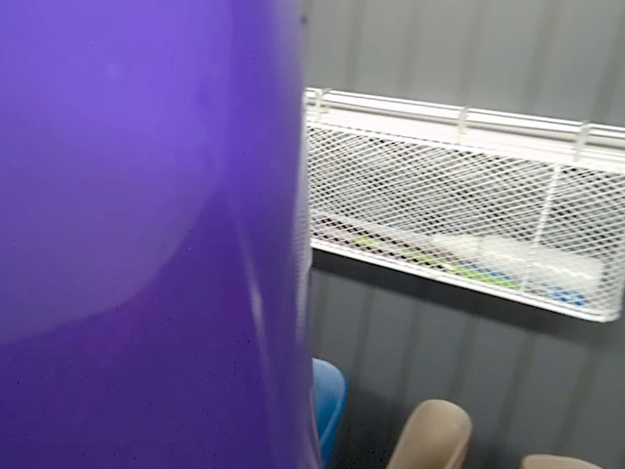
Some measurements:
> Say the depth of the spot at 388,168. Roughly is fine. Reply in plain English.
As far as I can tell, the spot at 388,168 is 48 centimetres from the camera.
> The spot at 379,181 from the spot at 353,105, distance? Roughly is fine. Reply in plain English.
The estimated distance from the spot at 353,105 to the spot at 379,181 is 11 centimetres.
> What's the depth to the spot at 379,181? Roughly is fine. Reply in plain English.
The z-distance from the camera to the spot at 379,181 is 49 centimetres.
